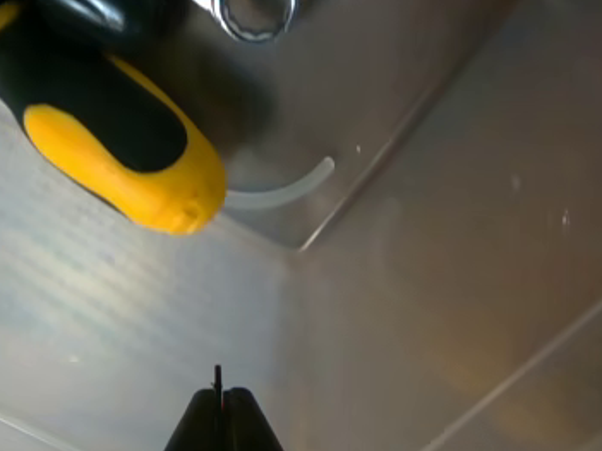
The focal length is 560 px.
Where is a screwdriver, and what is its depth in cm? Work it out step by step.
Pixel: (105, 126)
Opposite edges: (59, 169), (134, 69)
Size in the image = sqrt((134 - 59)**2 + (169 - 69)**2) = 125 px
Real size ~ 3.0 cm
Depth = focal length * real size / size in the image = 560 * 3.0 / 125 = 13.4 cm
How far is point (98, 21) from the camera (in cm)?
12.1
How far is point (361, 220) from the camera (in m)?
0.160
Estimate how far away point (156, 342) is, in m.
0.190
